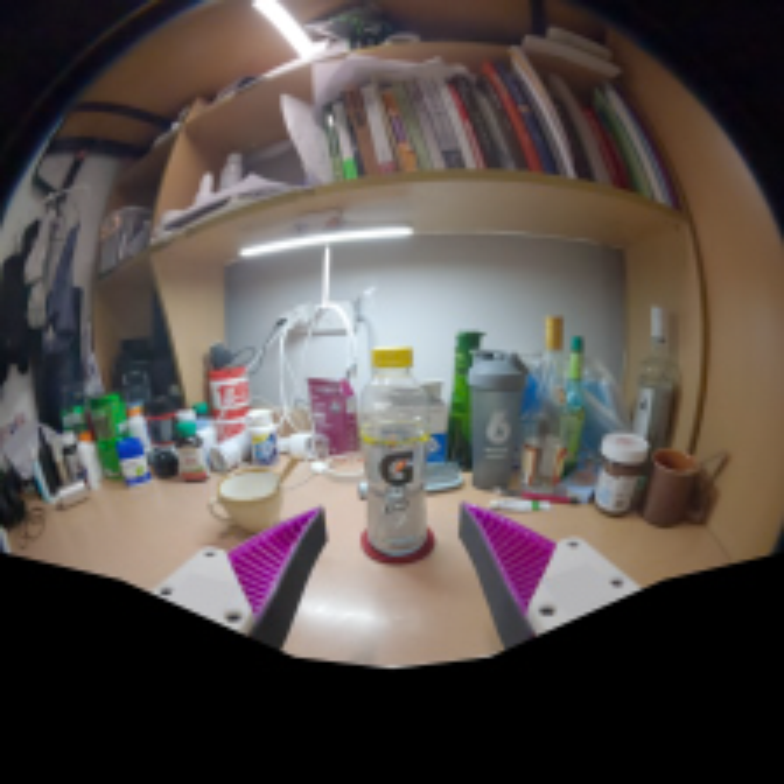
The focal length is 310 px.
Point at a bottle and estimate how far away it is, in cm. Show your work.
Position in the image: (393, 411)
Endpoints: (362, 451), (425, 451)
Span in pixels = 425 − 362 = 63 px
Real span ≈ 5.8 cm
Depth = focal length × real span ÷ span in pixels = 310 × 5.8 ÷ 63 = 28.5 cm
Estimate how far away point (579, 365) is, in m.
0.439
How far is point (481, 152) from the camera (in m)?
0.331
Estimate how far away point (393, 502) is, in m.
0.281
